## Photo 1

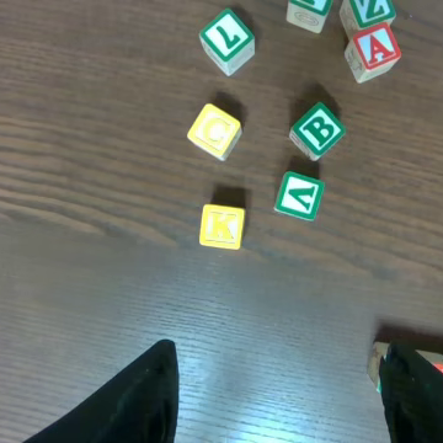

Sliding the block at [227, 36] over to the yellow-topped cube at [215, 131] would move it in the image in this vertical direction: down.
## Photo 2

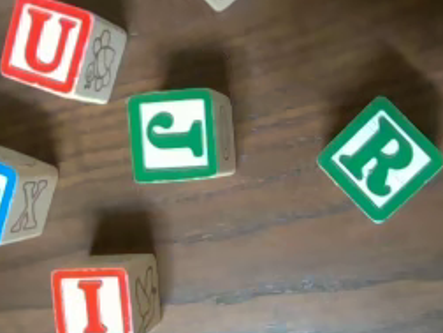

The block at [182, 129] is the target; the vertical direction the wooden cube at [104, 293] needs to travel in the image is up.
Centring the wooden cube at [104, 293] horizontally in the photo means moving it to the right.
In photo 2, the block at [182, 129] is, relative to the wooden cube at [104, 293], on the right.
